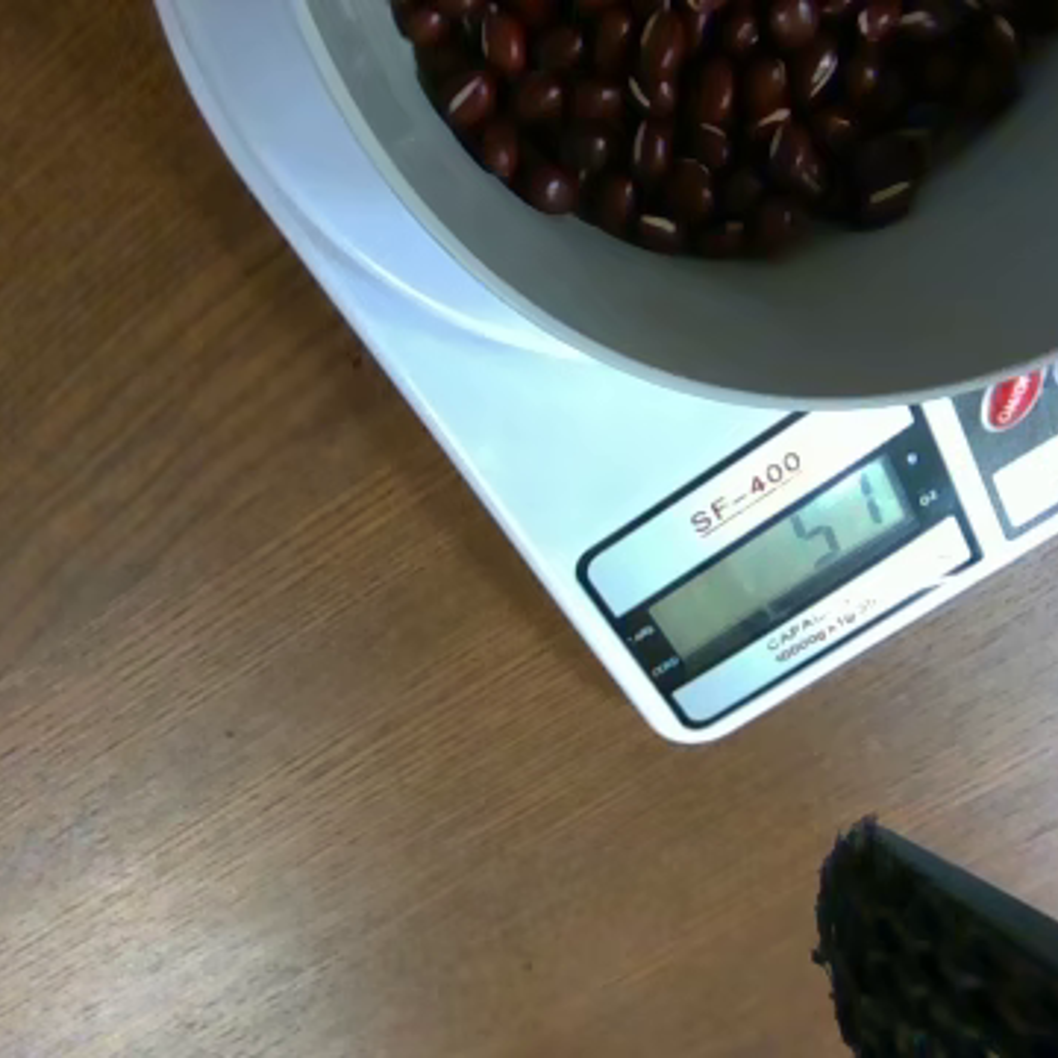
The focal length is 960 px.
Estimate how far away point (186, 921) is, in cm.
23.4
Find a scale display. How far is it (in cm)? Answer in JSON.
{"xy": [856, 512], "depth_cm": 18.1}
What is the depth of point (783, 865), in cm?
24.0
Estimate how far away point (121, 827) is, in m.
0.221
